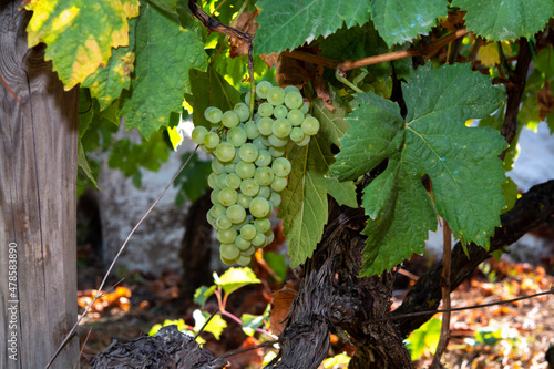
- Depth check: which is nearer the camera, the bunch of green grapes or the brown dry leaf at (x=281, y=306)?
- the bunch of green grapes
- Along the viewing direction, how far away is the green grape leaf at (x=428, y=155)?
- about 25.8 inches
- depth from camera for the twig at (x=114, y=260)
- about 26.5 inches
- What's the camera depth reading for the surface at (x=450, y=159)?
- about 25.6 inches
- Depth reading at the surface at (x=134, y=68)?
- about 24.2 inches
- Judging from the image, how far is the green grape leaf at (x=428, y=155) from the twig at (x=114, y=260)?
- about 10.9 inches
